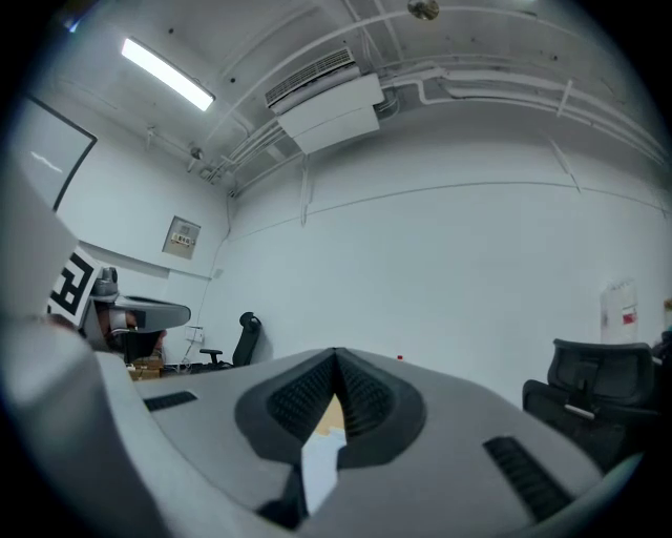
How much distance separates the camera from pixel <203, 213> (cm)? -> Depth: 195.1 cm.
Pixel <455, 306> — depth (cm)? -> Pixel <455, 306> sits about 79.8 cm away.
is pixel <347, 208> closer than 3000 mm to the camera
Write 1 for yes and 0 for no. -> 1
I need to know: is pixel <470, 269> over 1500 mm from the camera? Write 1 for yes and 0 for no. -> 0
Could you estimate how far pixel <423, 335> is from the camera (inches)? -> Roughly 33.0 in.
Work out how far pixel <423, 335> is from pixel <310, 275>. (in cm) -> Somewhere around 95.2 cm.
